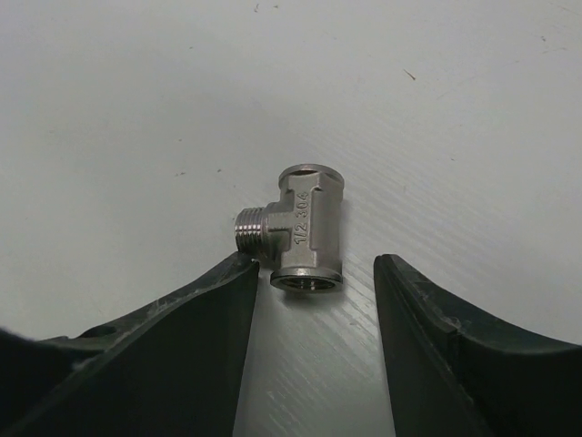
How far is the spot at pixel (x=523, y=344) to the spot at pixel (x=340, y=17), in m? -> ~0.199 meters
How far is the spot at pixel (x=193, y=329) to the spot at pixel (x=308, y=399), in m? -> ~0.071 meters
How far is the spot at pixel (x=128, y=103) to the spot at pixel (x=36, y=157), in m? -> ~0.052 meters
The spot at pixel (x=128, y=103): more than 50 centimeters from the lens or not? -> No
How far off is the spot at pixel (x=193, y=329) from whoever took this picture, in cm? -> ~8.1 centimeters
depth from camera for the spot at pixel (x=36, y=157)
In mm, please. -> ~204 millimeters
